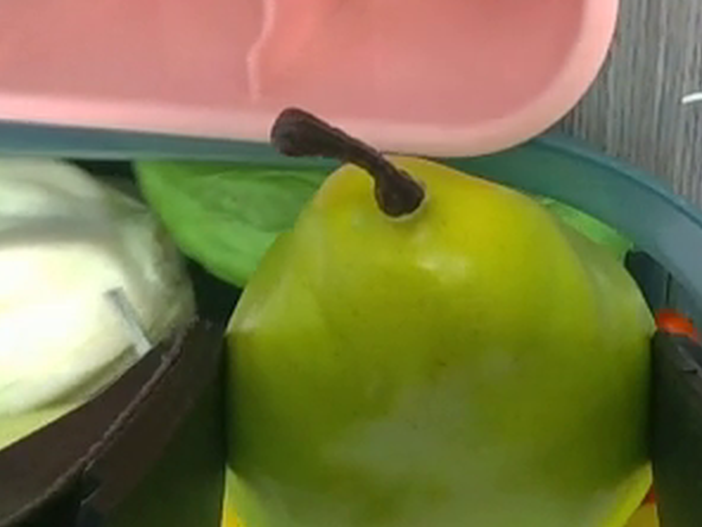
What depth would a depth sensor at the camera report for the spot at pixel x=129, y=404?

Close to 11.1 cm.

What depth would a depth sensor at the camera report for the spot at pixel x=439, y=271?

Close to 11.4 cm.

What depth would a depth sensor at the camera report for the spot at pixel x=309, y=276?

Close to 12.1 cm.

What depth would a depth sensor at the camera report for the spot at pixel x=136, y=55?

Close to 19.4 cm.

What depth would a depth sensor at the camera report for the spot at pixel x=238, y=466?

Close to 13.4 cm.

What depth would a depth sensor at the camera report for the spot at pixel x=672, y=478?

Close to 12.4 cm.

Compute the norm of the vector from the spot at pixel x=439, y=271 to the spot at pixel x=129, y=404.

About 3.9 cm apart.

